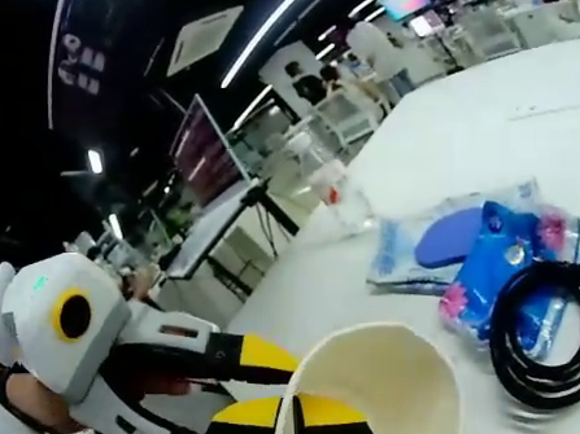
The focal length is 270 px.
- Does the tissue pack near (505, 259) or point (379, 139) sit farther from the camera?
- That would be point (379, 139).
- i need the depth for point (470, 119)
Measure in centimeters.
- 46.0 centimeters or so.
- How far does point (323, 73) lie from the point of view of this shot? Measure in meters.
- I'd estimate 2.518 meters.
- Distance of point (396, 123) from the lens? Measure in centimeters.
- I'd estimate 77.6 centimeters.
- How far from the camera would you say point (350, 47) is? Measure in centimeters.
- Roughly 263.9 centimeters from the viewpoint.
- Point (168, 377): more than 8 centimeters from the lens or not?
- yep
